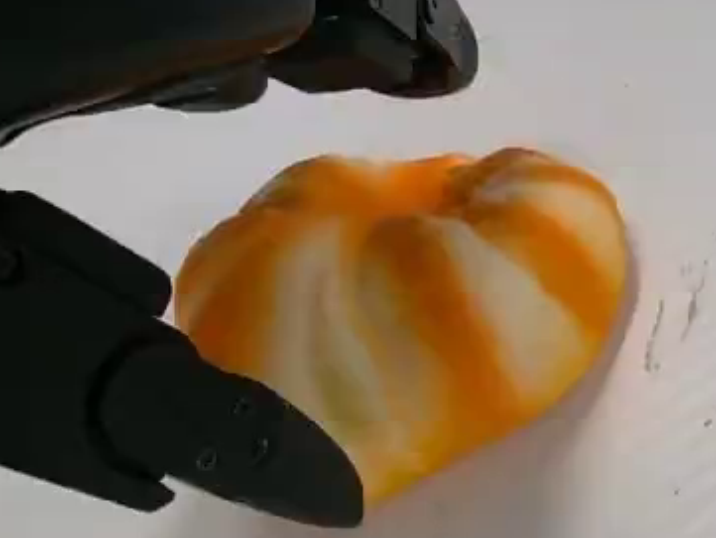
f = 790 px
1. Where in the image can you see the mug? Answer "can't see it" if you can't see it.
can't see it
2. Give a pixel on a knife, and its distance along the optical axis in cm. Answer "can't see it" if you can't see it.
can't see it
3. Are the camera and the bread at 405,300 less than 10cm apart? (Y/N)
Answer "can't see it" if you can't see it.
N
